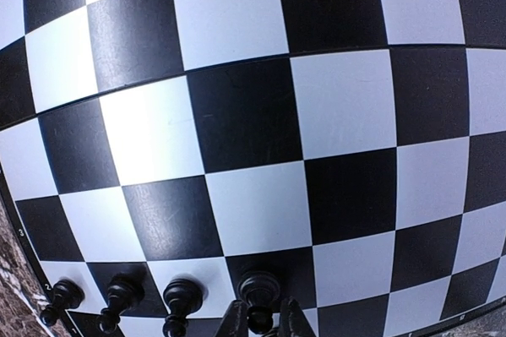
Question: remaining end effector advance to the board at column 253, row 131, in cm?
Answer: 2.1 centimetres

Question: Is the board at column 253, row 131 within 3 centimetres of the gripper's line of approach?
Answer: No

